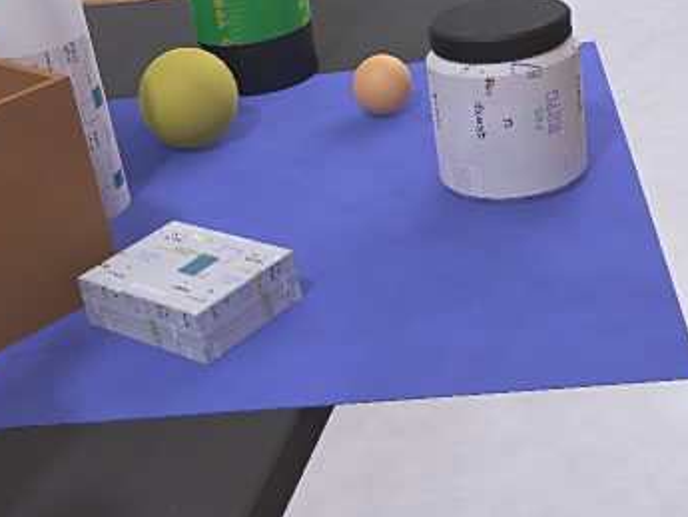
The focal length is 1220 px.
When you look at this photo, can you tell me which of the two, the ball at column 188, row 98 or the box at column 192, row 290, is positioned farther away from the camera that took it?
ball
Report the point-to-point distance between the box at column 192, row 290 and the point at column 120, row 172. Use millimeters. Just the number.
191
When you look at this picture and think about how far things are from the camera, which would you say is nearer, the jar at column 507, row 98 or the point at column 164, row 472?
point at column 164, row 472
